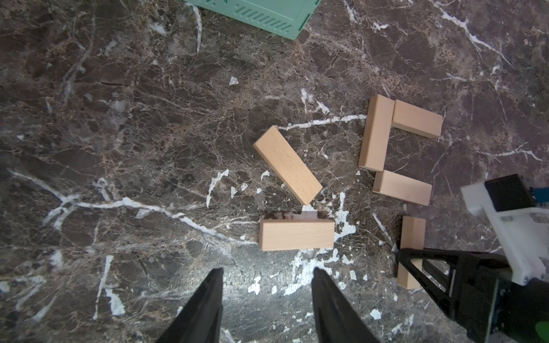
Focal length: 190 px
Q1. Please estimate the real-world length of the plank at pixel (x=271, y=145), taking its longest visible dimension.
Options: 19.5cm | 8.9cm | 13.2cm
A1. 8.9cm

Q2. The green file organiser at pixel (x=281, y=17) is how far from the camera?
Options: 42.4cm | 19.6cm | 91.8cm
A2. 19.6cm

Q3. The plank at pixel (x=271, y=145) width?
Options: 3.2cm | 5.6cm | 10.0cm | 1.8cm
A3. 3.2cm

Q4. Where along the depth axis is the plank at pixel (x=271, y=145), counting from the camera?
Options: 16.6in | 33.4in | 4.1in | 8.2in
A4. 8.2in

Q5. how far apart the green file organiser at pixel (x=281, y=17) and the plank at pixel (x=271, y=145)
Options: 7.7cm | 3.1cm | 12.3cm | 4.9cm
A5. 12.3cm

